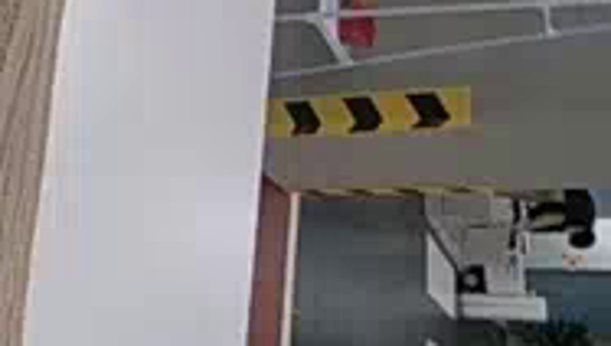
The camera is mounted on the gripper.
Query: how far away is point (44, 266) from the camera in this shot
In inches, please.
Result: About 11.0 in.
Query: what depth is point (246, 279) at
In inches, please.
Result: It's about 18.8 in away.
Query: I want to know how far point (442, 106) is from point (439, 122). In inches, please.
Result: My estimate is 1.9 in.
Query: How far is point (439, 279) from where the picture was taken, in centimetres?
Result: That's 726.5 cm.
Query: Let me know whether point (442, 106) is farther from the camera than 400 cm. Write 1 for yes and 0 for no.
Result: 0
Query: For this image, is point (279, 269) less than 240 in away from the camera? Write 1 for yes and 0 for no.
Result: 1
